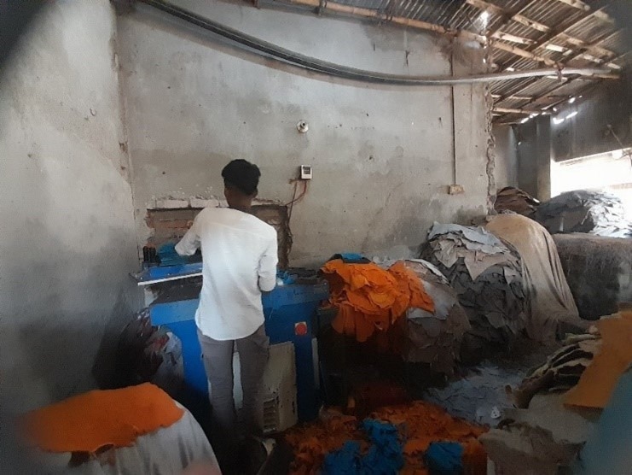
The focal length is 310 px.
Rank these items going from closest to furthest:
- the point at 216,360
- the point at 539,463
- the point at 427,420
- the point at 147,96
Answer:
the point at 539,463, the point at 216,360, the point at 427,420, the point at 147,96

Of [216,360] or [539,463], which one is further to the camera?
[216,360]

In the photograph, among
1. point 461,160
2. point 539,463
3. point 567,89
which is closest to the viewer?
point 539,463

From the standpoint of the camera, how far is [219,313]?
62.7 inches

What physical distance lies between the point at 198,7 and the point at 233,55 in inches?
16.6

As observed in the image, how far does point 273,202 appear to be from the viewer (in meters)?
2.97

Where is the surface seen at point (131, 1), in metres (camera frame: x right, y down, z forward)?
(-1.39, -1.78, 2.37)

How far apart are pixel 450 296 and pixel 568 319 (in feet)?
4.77

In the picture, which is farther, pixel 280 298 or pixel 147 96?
pixel 147 96

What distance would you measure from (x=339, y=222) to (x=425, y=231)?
3.65 feet

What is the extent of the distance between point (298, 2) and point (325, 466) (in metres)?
3.53

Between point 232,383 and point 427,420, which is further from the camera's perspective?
point 427,420

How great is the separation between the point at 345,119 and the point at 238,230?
7.03ft

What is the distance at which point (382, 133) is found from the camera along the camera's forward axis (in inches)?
133

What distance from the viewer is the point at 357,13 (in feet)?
10.0

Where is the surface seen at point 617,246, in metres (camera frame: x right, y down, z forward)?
(3.24, 0.10, 3.37)

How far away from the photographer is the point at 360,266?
2.61m

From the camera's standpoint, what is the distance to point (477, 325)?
296cm

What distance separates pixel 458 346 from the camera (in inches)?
101

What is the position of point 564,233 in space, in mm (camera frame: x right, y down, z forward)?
(3634, -56, 4594)

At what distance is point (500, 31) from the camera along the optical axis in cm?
365

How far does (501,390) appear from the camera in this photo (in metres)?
2.48

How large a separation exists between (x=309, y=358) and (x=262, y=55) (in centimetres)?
261
